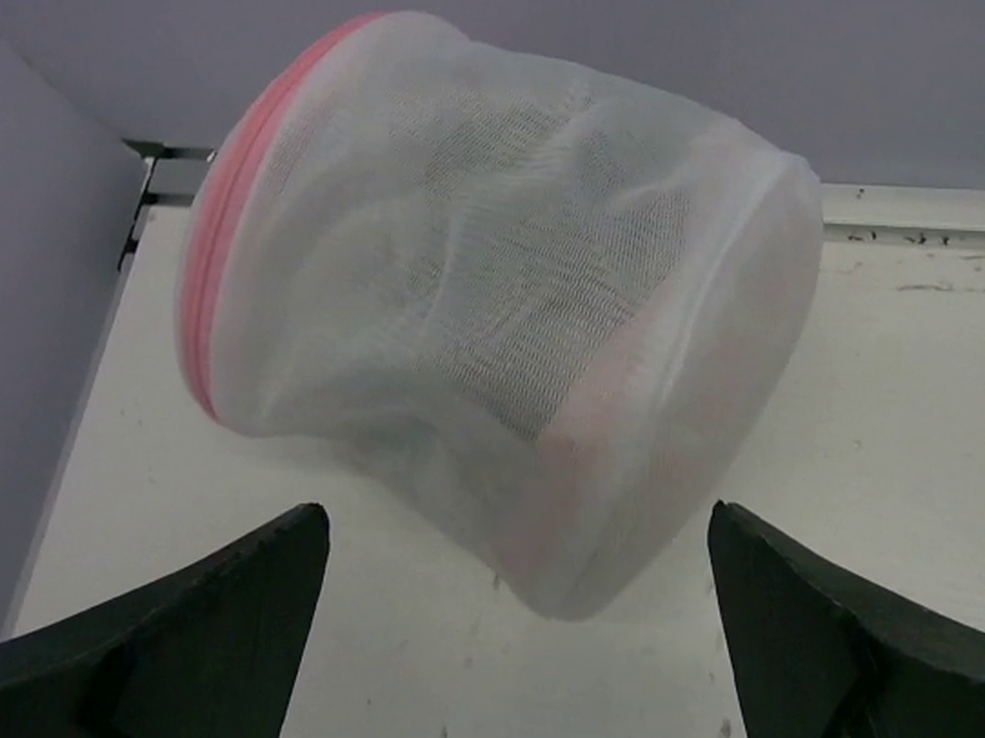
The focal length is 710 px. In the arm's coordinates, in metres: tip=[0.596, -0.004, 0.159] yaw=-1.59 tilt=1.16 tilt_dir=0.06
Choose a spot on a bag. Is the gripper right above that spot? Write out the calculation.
Bag: at (517, 275)
Spot straight below the gripper: (607, 570)
Offset right in the image ≈ -0.005 m
Offset up in the image ≈ 0.058 m
Image right, in the arm's axes = (cos(yaw), sin(yaw)) = (cos(-1.59), sin(-1.59)) = (-0.019, -1.000)
Image up, in the arm's axes = (-sin(yaw), cos(yaw)) = (1.000, -0.019)
Move = offset right × image right + offset up × image up = -0.005 × (-0.019, -1.000) + 0.058 × (1.000, -0.019) = (0.058, 0.004) m
Goal = tip + move = (0.596, -0.004) + (0.058, 0.004) = (0.654, 0.000) m
Distance to move = √(0.058² + 0.004²) = 0.058 m
Lined up (within 0.02 m)? 0.058 ≥ 0.02, so no
